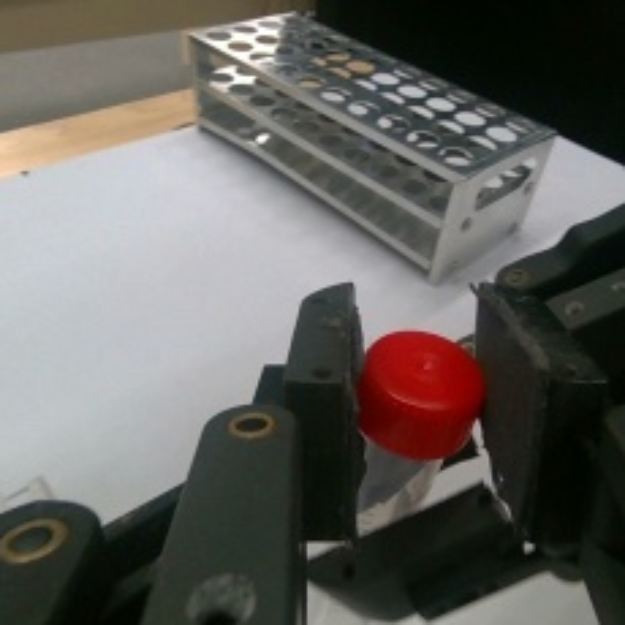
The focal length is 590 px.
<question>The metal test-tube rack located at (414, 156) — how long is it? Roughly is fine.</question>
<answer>0.26 m</answer>
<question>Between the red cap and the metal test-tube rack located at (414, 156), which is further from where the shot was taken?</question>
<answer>the metal test-tube rack</answer>
